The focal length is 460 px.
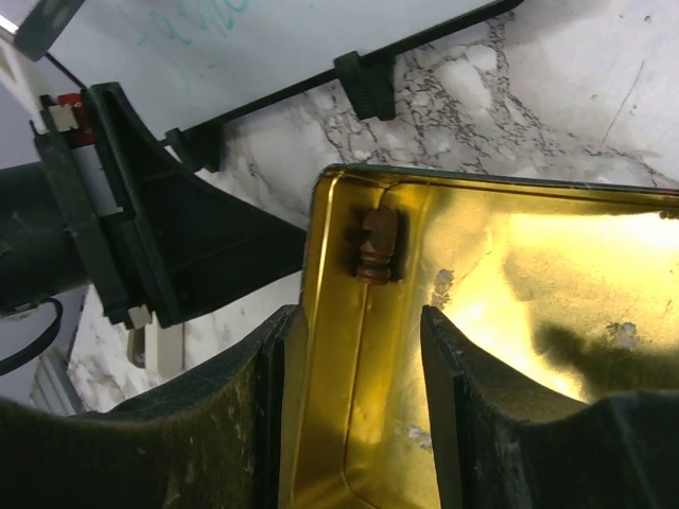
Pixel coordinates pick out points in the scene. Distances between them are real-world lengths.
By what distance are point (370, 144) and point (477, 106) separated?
63 millimetres

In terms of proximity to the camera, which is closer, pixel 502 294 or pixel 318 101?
pixel 502 294

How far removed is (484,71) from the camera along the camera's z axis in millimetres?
205

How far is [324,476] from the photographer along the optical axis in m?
0.231

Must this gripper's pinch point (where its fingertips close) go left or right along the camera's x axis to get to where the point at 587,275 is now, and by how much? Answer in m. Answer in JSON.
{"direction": "right", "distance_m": 0.089}

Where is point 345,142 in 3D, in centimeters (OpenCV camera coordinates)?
(0.4, -6.3, 26.0)

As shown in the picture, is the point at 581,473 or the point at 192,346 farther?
the point at 192,346

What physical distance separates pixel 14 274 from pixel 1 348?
0.433 metres

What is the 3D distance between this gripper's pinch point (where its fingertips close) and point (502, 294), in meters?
0.078

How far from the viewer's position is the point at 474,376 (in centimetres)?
8.4

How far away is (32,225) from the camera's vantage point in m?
0.187

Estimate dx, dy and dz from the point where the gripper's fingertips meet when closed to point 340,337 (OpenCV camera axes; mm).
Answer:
(-7, 21, 76)

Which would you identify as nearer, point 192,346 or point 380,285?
point 380,285

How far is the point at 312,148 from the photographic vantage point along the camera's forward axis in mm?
278

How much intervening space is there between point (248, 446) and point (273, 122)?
0.249 m

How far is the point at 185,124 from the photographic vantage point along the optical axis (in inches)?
12.48

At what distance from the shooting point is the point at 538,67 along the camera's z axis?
18.8 centimetres

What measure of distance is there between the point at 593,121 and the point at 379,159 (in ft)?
0.348

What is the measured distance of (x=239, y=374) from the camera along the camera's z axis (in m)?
0.089

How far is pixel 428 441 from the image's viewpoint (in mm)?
220

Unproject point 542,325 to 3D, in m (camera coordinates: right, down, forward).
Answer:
(0.084, 0.029, 0.183)

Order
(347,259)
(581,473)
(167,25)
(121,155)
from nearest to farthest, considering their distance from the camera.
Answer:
(581,473), (121,155), (347,259), (167,25)

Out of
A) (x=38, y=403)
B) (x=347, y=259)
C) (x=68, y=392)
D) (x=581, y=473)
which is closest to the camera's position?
(x=581, y=473)

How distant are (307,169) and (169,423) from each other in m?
0.235

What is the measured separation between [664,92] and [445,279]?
11.4 centimetres

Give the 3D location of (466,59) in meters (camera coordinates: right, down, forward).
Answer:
(0.059, -0.091, 0.211)

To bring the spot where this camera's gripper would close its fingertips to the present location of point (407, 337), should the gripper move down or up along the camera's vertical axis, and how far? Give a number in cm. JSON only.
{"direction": "down", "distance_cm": 2.2}
